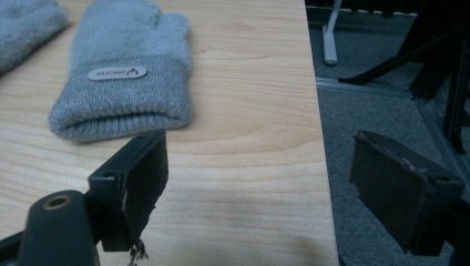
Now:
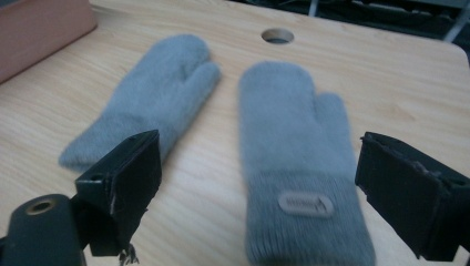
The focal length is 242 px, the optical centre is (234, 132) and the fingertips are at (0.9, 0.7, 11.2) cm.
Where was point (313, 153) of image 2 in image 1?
[137, 42]
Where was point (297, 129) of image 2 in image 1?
[125, 28]
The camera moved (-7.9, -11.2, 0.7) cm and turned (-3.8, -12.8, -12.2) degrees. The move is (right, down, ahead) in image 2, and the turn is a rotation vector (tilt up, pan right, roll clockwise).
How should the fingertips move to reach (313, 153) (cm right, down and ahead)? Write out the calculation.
Match in image 1: (137, 42)
Lens distortion: small
With the camera's turn undone = (137, 42) rotated by (3.8, 12.8, 12.2) degrees = (215, 16)
Parallax in y = 16 - 153 = -137 px
Pixels from centre = 16 - 132 = -116 px
Depth = (focal length * move down - pixels from centre * move ahead) / parallax = (242 * (-11.2) - (-116) * 0.7) / (-137) = (-2710.4 - (-81.2)) / (-137) = -2629.2 / (-137) = 19.2 cm
Right of the camera = (x - centre x) * depth / focal length = (313 - 234) * 19.2 / 242 = 6.3 cm
Down from the camera = (y - centre y) * depth / focal length = (153 - 132) * 19.2 / 242 = 1.7 cm
Offset = (right, down, depth) - fingertips = (6.3, 1.7, 19.2) - (0.9, 0.7, 11.2) = (5.4, 1.0, 8.0) cm
Between the fingers? no
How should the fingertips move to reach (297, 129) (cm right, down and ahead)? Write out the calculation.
Match in image 1: (125, 28)
Lens distortion: small
With the camera's turn undone = (125, 28) rotated by (3.8, 12.8, 12.2) degrees = (207, 1)
Parallax in y = 1 - 129 = -128 px
Pixels from centre = 1 - 132 = -131 px
Depth = (focal length * move down - pixels from centre * move ahead) / parallax = (242 * (-11.2) - (-131) * 0.7) / (-128) = (-2710.4 - (-91.7)) / (-128) = -2618.7 / (-128) = 20.5 cm
Right of the camera = (x - centre x) * depth / focal length = (297 - 234) * 20.5 / 242 = 5.3 cm
Down from the camera = (y - centre y) * depth / focal length = (129 - 132) * 20.5 / 242 = -0.3 cm
Offset = (right, down, depth) - fingertips = (5.3, -0.3, 20.5) - (0.9, 0.7, 11.2) = (4.4, -1.0, 9.3) cm
Between the fingers? no
